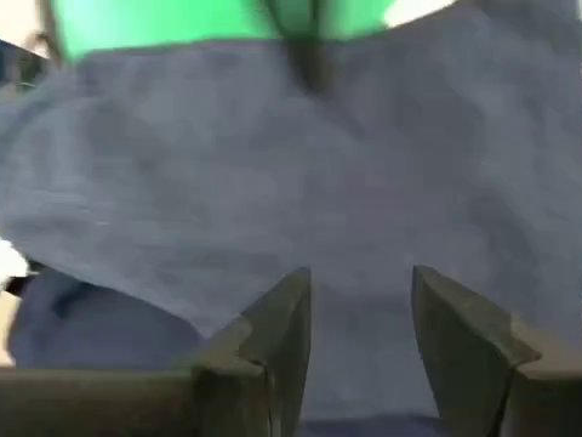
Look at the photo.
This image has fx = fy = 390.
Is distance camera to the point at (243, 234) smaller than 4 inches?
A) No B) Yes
A)
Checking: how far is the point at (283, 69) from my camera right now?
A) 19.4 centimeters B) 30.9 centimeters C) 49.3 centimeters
A)
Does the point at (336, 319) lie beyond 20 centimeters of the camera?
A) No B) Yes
A)
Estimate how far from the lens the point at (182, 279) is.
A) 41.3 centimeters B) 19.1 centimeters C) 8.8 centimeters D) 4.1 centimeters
B)
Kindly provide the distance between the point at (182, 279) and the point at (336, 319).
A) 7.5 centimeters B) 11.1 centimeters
A)
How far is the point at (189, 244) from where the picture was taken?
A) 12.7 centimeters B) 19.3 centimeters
B)
